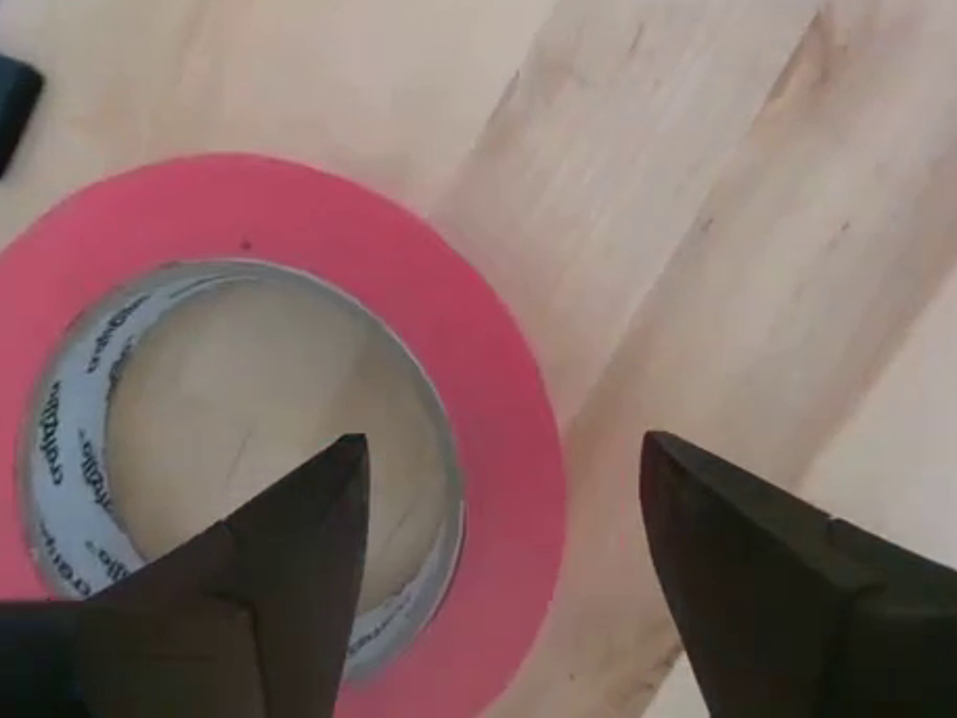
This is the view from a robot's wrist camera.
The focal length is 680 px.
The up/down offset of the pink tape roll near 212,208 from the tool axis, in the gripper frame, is 3.7 cm up.
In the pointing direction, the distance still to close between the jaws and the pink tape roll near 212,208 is 2.0 cm.
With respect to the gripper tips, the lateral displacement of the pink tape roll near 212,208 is 5.0 cm left.
